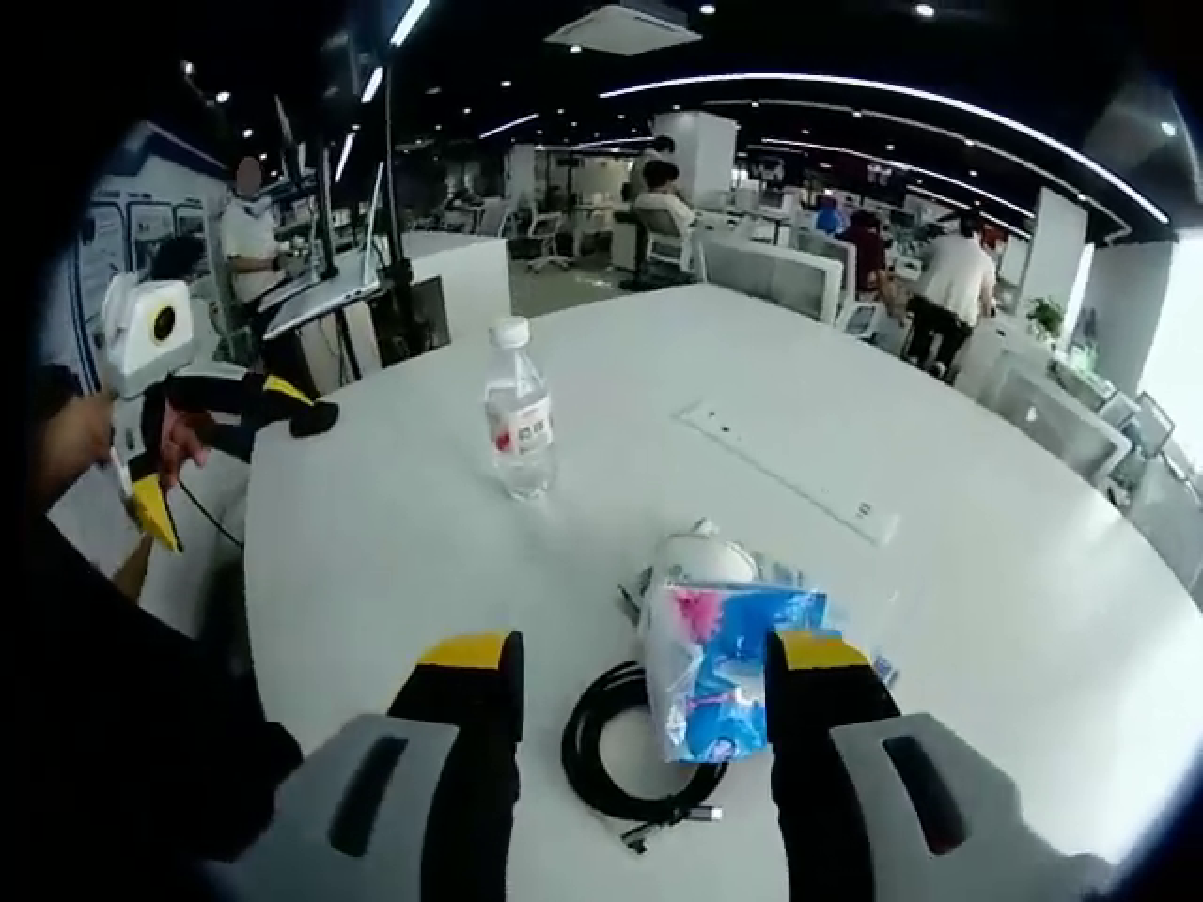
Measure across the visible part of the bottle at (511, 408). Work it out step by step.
Real span ≈ 5.6 cm
Opposite edges: (485, 411), (549, 405)
Apparent span = sqrt((549 - 485)^2 + (411 - 405)^2) = 64 px
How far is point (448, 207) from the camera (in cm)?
416.1
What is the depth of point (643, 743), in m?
0.22
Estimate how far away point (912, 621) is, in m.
0.29
